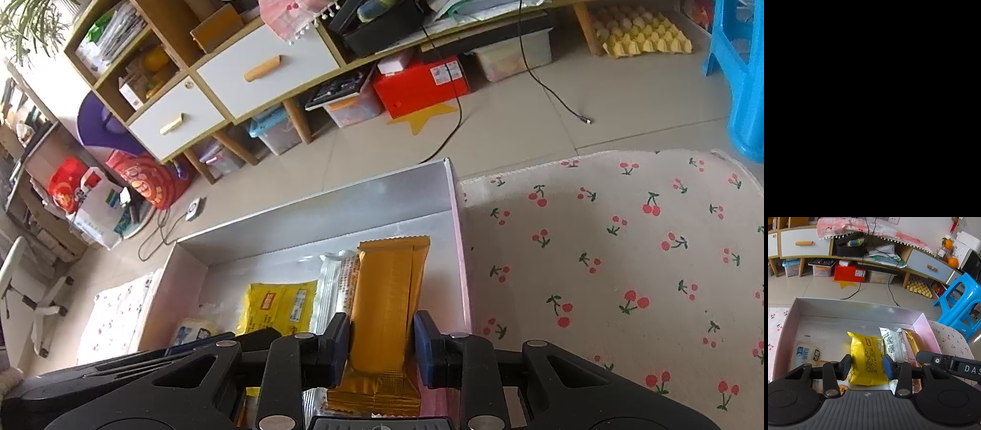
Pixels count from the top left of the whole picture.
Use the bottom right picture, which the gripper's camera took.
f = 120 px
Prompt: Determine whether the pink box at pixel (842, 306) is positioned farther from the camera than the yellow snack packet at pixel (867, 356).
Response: Yep

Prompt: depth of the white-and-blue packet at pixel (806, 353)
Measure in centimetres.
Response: The white-and-blue packet at pixel (806, 353) sits about 14.0 centimetres away.

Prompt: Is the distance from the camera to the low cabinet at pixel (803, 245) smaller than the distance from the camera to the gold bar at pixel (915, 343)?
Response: Nope

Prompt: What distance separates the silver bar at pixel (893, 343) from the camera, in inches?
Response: It's about 7.5 inches away.

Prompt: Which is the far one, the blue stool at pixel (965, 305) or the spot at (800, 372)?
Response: I'd go with the blue stool at pixel (965, 305).

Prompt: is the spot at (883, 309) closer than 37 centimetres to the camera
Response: Yep

